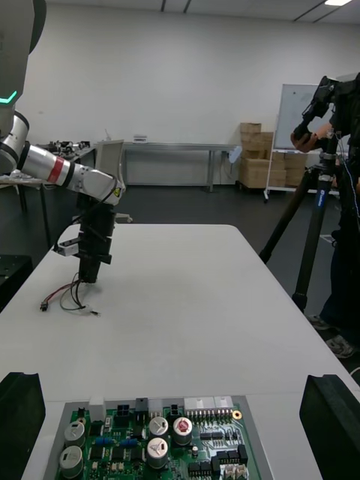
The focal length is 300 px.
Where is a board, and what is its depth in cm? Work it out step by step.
Location: (224, 436)
Edges: (85, 442), (249, 442)
Size in the image = 249 - 85 = 164 px
Real size ≈ 15.2 cm
Distance = focal length * real size / size in the image = 300 * 15.2 / 164 = 27.8 cm
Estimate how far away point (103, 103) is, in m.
4.531
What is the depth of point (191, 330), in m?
0.634
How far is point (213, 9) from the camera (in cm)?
413.6
